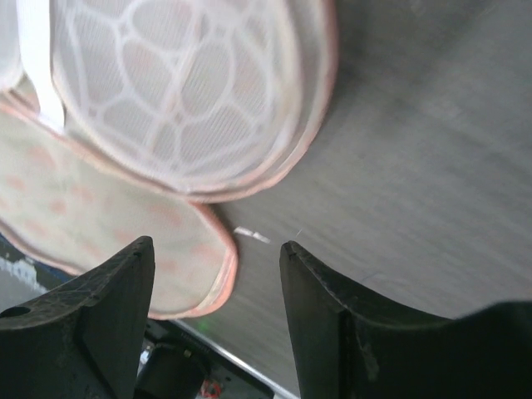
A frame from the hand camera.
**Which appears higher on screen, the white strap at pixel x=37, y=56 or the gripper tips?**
In the shot, the white strap at pixel x=37, y=56 appears higher than the gripper tips.

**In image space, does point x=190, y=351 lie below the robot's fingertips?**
Yes.

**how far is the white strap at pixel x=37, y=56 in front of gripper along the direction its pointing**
Roughly 5.0 in.

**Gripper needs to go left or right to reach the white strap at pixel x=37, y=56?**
Should be left.

